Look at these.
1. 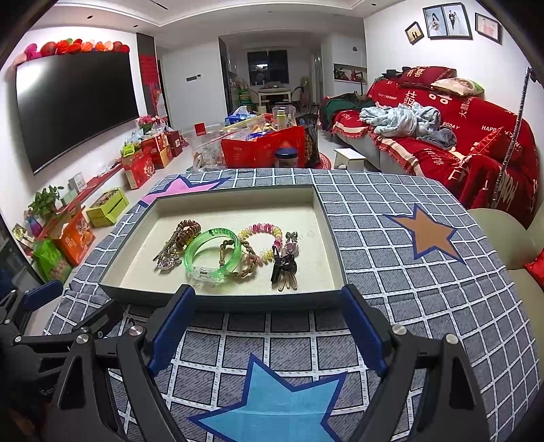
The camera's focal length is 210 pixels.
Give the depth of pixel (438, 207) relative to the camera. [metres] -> about 0.321m
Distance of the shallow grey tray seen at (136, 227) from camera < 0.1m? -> no
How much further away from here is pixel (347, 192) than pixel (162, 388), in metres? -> about 0.245m
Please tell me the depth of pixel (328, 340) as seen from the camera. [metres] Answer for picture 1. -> about 0.171m
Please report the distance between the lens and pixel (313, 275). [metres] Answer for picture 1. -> about 0.232m
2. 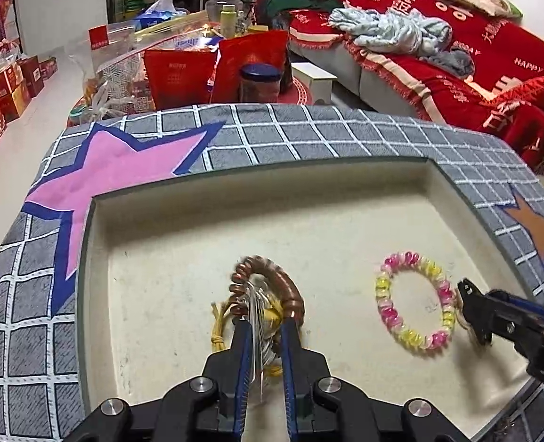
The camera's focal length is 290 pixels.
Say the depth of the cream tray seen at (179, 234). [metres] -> about 0.193m
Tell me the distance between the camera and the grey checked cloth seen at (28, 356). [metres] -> about 0.118m
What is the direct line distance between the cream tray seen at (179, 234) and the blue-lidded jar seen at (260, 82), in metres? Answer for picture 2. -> about 0.507m
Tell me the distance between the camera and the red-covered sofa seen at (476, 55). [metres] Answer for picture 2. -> about 1.118m
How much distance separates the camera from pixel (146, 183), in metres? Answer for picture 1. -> about 2.005m
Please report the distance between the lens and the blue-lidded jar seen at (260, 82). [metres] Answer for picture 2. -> about 0.588m
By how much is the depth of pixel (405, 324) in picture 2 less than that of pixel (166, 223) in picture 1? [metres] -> 0.182m
